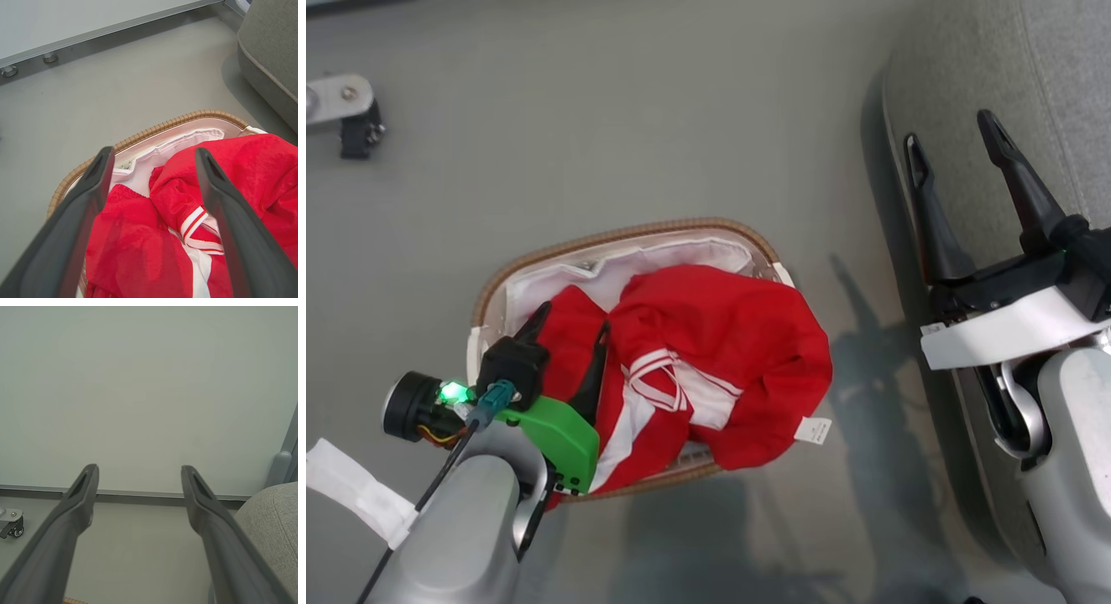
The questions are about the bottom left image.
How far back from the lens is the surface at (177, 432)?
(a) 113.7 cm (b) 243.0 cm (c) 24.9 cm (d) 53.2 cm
d
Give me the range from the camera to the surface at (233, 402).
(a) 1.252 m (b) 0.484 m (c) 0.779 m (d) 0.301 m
b
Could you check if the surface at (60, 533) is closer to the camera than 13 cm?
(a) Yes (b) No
a
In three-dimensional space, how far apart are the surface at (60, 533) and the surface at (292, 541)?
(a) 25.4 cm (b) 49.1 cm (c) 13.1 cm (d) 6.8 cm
a
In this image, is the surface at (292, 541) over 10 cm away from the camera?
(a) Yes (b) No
a
